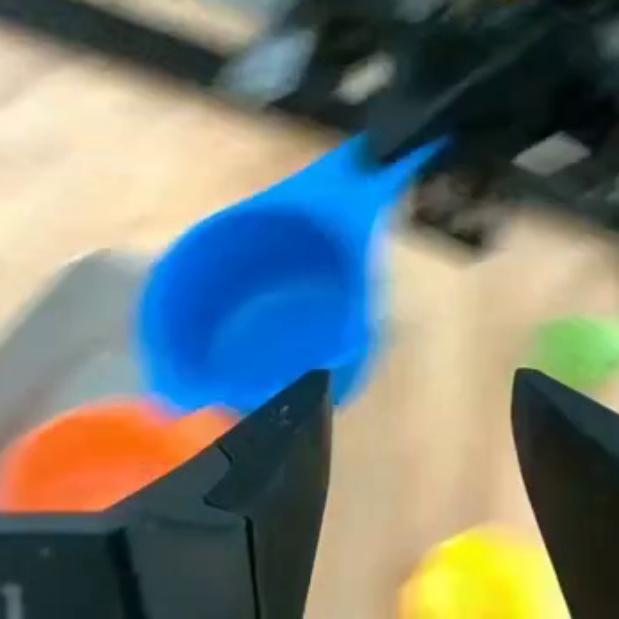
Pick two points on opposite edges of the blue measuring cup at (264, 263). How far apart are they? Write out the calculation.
True span ≈ 6.9 cm
Opposite edges: (180, 236), (373, 298)
Span in the image = √((373 - 180)² + (298 - 236)²) = 203 px
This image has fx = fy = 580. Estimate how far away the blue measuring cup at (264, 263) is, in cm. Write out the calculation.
Distance from the camera = focal length · true span / span in the image = 580 · 6.9 / 203 = 19.7 cm
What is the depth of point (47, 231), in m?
0.39
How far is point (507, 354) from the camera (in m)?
0.46
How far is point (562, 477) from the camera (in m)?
0.09
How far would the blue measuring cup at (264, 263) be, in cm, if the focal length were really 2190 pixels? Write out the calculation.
Distance from the camera = focal length · true span / span in the image = 2190 · 6.9 / 203 = 74.4 cm
